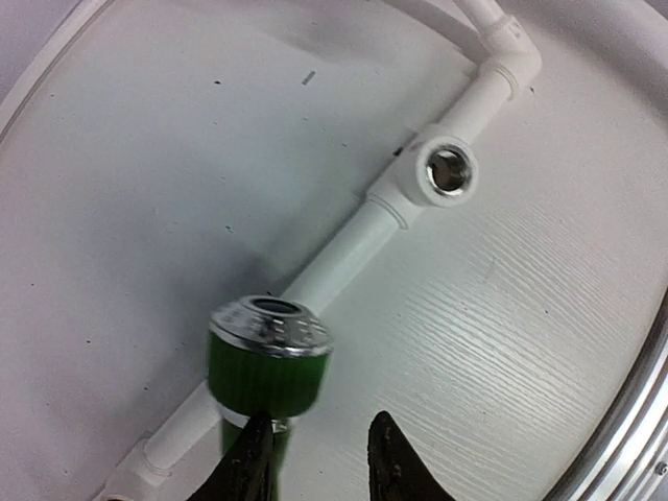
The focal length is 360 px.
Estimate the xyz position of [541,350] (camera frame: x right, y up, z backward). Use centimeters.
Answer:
(14.6, -7.2, -20.2)

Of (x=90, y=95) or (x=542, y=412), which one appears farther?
(x=90, y=95)

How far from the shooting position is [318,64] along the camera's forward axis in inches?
9.88

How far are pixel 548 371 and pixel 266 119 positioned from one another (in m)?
0.270

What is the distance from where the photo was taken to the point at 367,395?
0.705 feet

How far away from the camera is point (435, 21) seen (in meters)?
0.244

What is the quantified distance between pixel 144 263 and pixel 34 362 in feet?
0.587

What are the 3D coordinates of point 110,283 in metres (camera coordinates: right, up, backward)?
(-0.174, -0.032, -0.251)

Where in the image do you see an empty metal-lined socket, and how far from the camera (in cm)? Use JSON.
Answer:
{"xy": [450, 170], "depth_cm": 17.6}

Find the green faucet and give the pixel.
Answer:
(269, 360)

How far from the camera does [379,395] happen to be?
0.214 m

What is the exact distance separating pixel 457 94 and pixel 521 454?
10.37 inches

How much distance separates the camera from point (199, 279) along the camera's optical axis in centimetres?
24.1

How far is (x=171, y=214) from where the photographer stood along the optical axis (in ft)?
0.822

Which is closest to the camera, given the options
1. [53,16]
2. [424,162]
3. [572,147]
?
[424,162]

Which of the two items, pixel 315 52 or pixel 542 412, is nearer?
pixel 542 412

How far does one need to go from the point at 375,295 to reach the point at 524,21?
0.878 feet

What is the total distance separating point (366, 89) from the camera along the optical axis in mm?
243

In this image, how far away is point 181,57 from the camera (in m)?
0.271
